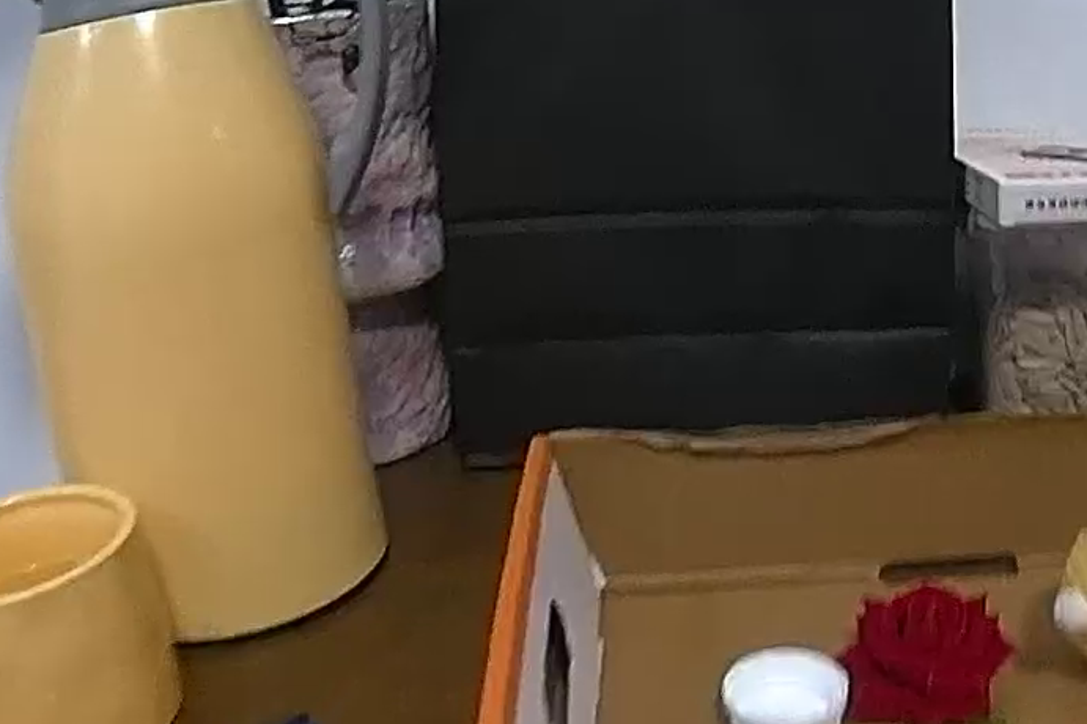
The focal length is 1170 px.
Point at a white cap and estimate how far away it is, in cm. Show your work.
Position in the image: (777, 694)
Opposite edges: (722, 702), (847, 702)
Size in pixels = 847 − 722 = 125 px
True size ≈ 4.0 cm
Depth = focal length × true size / size in pixels = 1170 × 4.0 / 125 = 37.4 cm
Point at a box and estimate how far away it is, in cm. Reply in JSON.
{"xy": [655, 561], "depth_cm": 46.6}
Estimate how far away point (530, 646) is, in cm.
32.9
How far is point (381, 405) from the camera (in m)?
0.593
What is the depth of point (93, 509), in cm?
39.9
